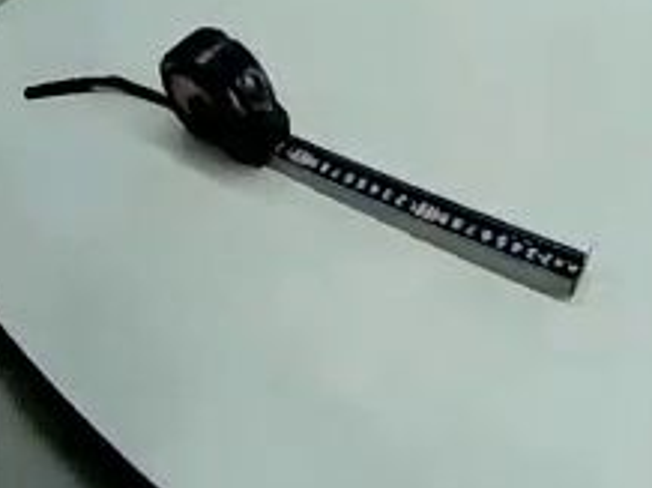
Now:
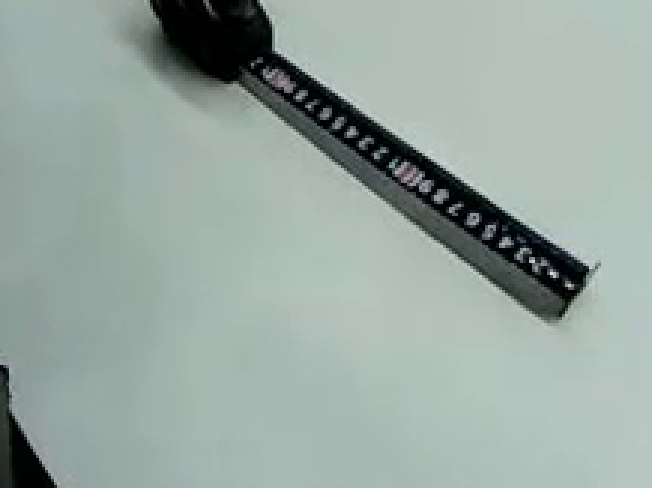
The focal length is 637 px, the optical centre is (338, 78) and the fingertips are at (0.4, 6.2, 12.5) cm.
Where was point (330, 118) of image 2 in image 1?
[354, 180]
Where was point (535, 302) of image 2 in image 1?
[548, 287]
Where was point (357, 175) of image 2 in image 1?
[385, 220]
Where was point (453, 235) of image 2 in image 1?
[473, 250]
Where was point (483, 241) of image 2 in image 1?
[498, 249]
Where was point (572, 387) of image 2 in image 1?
[592, 346]
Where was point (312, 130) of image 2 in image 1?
[339, 192]
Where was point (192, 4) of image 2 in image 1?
[223, 105]
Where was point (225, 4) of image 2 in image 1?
[251, 102]
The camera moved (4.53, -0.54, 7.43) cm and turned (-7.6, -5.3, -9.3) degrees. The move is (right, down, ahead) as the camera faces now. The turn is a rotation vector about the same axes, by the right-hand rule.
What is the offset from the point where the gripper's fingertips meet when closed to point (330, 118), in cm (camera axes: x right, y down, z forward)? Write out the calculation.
Same point in image 1: (354, 180)
Lens distortion: small
Without the rotation = (354, 180) rotated by (7.6, 5.3, 9.3) degrees = (403, 101)
Disparity in x = 403 - 330 = 73 px
Pixels from centre = 403 - 338 = 65 px
Depth = (focal length * move right - pixels from centre * move ahead) / disparity = (637 * 4.53 - 65 * 7.43) / 73 = (2885.61 - 482.95) / 73 = 2402.66 / 73 = 32.9 cm
Right of the camera = (x - centre x) * depth / focal length = (330 - 338) * 32.9 / 637 = -0.4 cm
Down from the camera = (y - centre y) * depth / focal length = (118 - 78) * 32.9 / 637 = 2.1 cm
From the fingertips = (right, down, depth) - fingertips = (-0.4, 2.1, 32.9) - (0.4, 6.2, 12.5) = (-0.8, -4.1, 20.4) cm
Between the fingers? no
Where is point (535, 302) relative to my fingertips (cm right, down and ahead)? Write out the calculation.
Same point in image 1: (548, 287)
Lens distortion: too large to triangulate
Estimated depth: about 26.3 cm
Right of the camera: about 8.8 cm
Down from the camera: about 10.0 cm
From the fingertips = (right, down, depth) - fingertips = (8.8, 10.0, 26.3) - (0.4, 6.2, 12.5) = (8.4, 3.8, 13.8) cm
Between the fingers? no
